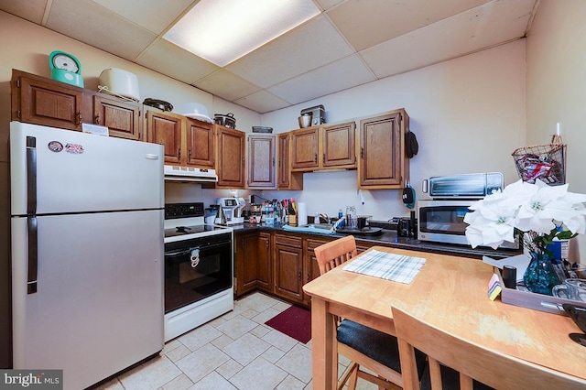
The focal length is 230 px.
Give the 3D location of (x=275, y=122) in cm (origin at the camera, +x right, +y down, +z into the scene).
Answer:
(-28, -116, 365)

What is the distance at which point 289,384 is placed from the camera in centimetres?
155

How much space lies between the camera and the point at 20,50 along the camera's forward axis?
1.80m

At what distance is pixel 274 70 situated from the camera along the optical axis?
8.12 feet

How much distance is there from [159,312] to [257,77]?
8.23 feet

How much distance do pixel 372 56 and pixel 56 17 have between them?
265 centimetres

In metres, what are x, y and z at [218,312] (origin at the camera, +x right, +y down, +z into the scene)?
(-0.76, 1.20, 2.34)

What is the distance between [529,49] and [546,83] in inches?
24.9

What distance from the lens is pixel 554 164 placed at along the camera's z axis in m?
1.08

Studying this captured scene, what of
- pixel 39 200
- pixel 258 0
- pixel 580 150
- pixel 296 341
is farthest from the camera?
pixel 296 341

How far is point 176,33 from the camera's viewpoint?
1.94 m

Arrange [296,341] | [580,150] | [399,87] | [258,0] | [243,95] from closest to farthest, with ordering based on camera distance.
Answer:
[580,150] → [258,0] → [296,341] → [399,87] → [243,95]

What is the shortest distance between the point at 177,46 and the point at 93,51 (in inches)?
31.0

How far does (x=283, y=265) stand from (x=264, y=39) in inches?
90.1

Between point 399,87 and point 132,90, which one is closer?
point 132,90

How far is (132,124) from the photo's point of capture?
206 cm

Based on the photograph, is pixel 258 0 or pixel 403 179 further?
pixel 403 179

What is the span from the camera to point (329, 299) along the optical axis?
0.90m

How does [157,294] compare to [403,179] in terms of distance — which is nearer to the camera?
[157,294]

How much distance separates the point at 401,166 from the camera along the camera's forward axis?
2230mm

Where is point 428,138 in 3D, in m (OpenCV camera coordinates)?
(1.42, -0.59, 2.39)

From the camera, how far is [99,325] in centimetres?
152

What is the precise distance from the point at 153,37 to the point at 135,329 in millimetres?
2370
